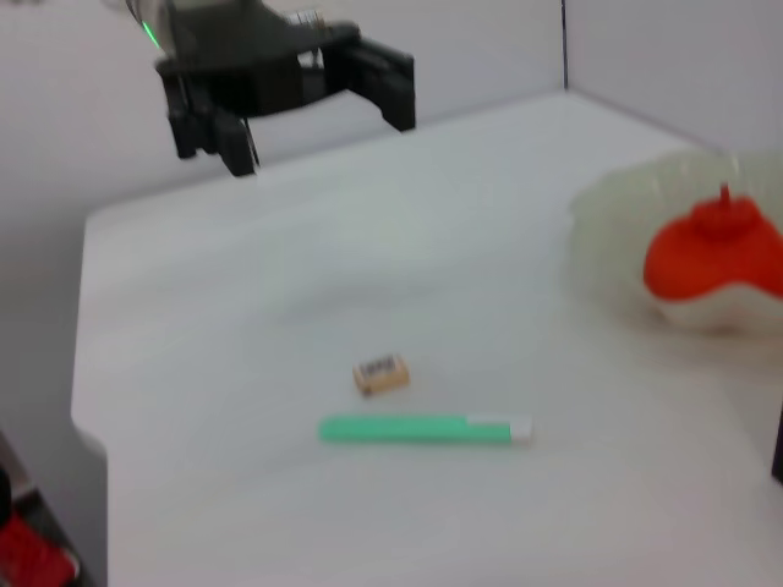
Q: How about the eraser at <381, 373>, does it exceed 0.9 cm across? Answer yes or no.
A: Yes
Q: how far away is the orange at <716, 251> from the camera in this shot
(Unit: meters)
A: About 0.459 m from the camera.
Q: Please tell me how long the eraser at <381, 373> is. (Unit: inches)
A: That's around 1.4 in.
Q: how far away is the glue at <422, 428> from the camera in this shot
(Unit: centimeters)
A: Around 42.7 cm.
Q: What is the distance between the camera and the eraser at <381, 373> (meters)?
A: Roughly 0.469 m from the viewpoint.
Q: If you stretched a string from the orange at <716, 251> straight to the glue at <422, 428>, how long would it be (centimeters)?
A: My estimate is 21.1 cm.
